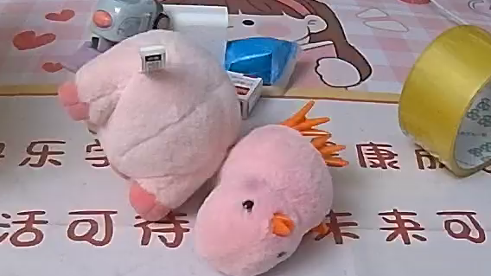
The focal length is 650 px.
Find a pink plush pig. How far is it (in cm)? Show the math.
Pixel: (167, 126)
Edge pixels: (115, 45), (206, 180)
Apparent size = sqrt((206 - 115)^2 + (180 - 45)^2) = 163 px
Physical size: about 7.8 cm
Distance = focal length * physical size / apparent size = 650 * 7.8 / 163 = 31.1 cm
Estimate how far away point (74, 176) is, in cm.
34.5
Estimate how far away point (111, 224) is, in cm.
31.9
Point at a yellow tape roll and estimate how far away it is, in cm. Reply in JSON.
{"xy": [469, 91], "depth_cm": 33.4}
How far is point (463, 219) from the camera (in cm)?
35.5
